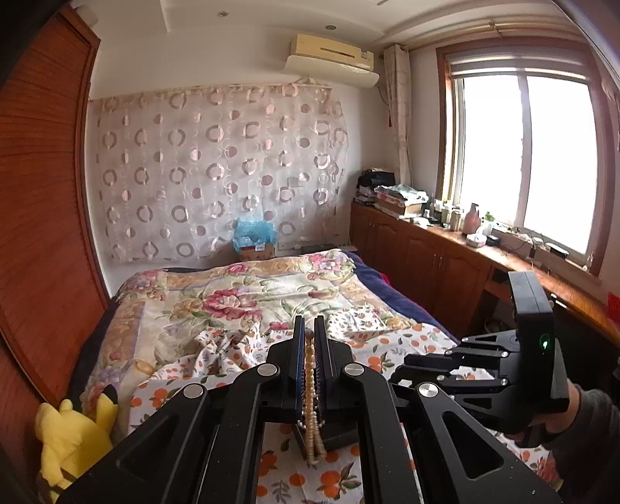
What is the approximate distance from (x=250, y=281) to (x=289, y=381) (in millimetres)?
1250

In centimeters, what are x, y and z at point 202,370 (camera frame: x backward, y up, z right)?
(-61.9, -32.1, -32.4)

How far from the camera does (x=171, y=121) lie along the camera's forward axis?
140.6 cm

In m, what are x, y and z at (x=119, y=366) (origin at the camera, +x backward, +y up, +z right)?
(-0.555, -0.344, -0.638)

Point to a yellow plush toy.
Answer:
[74, 434]

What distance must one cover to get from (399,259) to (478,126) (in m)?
1.365

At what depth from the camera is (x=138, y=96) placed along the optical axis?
117.8 centimetres

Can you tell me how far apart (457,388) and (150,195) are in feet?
6.934

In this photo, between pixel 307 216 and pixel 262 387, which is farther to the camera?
pixel 307 216

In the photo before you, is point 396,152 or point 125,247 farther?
point 396,152

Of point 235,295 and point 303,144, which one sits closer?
point 235,295

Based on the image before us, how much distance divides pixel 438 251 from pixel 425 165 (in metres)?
0.910

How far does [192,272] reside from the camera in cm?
130.0

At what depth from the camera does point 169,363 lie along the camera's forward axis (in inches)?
26.96

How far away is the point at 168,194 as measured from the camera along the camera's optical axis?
163.4 centimetres

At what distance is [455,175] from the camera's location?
169.3 centimetres

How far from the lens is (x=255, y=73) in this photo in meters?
1.498

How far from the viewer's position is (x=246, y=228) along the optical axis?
2.014m
